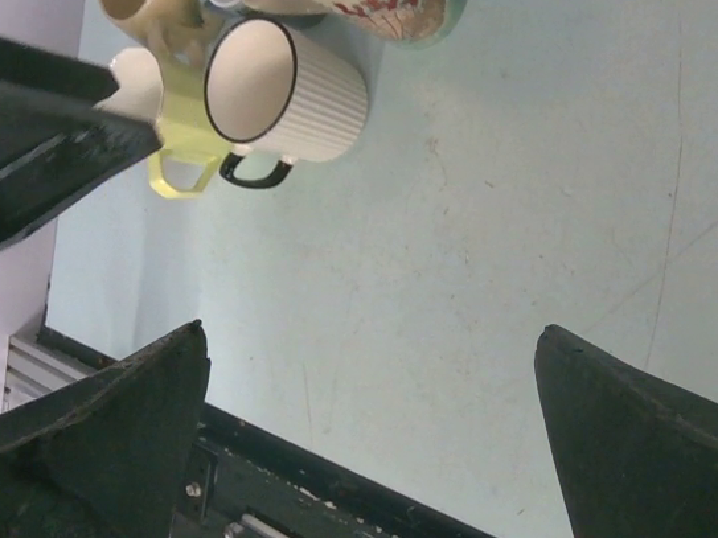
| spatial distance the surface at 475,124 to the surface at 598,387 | 32.9 centimetres. |
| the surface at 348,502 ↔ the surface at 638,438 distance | 41.3 centimetres. |
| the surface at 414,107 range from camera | 43.5 centimetres. |
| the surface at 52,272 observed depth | 72.4 centimetres. |
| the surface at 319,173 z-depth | 48.4 centimetres. |
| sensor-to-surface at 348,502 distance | 46.5 centimetres. |
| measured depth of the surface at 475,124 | 40.7 centimetres. |
